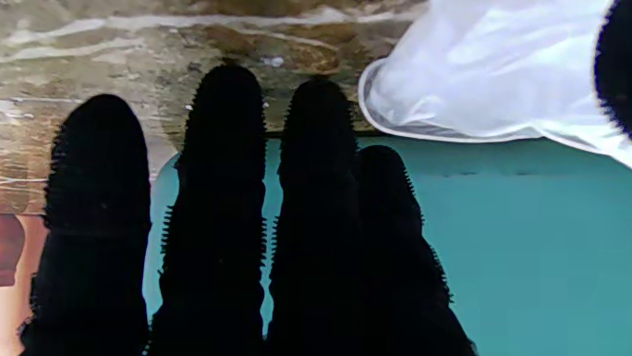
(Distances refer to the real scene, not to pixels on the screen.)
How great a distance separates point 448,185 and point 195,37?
0.12 metres

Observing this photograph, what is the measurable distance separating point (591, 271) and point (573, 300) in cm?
1.4

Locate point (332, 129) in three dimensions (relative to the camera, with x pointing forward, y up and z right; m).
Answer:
(0.110, 0.011, 0.004)

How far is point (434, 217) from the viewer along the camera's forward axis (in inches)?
7.41

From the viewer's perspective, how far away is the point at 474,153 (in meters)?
0.20

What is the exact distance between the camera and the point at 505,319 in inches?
7.21

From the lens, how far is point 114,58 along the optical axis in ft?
0.41

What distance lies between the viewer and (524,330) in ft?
0.60

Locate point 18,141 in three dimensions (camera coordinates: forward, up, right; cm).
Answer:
(20.4, 1.5, -12.1)

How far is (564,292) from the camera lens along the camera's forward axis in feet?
0.62

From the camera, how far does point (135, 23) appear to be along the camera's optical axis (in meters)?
0.11

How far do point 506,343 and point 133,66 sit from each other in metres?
0.15

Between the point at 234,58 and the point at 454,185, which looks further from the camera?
the point at 454,185

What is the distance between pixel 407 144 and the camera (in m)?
0.19

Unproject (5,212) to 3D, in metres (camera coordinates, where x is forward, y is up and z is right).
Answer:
(0.472, -0.031, -0.289)

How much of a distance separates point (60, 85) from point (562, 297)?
18.2 cm

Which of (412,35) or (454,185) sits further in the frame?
(454,185)

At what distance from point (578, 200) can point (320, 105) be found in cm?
13.5

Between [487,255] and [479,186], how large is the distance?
2.6 cm

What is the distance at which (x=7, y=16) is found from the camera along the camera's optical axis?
0.335 ft
